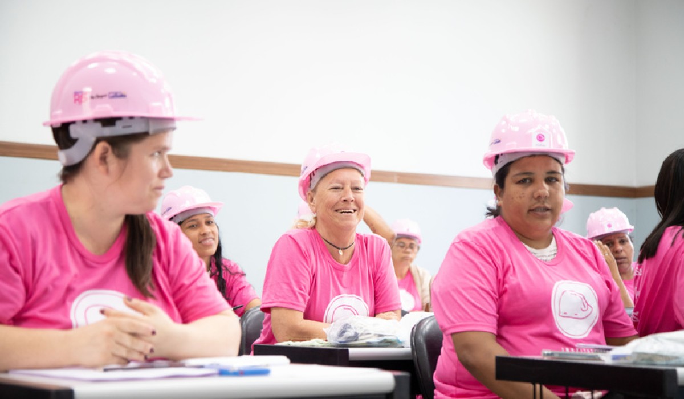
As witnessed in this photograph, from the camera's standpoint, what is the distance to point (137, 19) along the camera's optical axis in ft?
20.0

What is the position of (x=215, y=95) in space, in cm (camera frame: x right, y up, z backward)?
(-105, 87, -637)

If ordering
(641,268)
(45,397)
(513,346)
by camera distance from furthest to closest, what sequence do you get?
(641,268)
(513,346)
(45,397)

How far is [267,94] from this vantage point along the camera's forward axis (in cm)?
659

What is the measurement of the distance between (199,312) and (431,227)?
218 inches

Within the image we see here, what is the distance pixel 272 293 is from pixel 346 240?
0.43 meters

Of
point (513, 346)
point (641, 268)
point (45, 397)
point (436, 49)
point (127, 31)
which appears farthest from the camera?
point (436, 49)

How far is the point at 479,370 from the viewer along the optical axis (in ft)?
7.41

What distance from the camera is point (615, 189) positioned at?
7.95 meters

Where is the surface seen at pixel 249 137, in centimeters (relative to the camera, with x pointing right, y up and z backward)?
(-78, 52, -647)

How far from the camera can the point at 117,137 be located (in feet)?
5.54

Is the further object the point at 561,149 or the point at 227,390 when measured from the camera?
the point at 561,149

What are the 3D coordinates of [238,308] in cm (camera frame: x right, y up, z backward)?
(-67, -70, -491)

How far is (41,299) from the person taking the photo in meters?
1.65

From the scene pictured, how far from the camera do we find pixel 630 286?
522 cm

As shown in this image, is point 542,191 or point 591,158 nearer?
point 542,191

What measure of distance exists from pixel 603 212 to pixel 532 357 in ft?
13.9

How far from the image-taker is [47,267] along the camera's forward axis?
5.42 ft

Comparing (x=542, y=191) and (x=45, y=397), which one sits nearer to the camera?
(x=45, y=397)

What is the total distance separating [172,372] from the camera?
136cm

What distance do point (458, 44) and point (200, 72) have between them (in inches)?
104

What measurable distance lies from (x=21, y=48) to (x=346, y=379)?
16.8ft

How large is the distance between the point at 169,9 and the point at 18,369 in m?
5.15
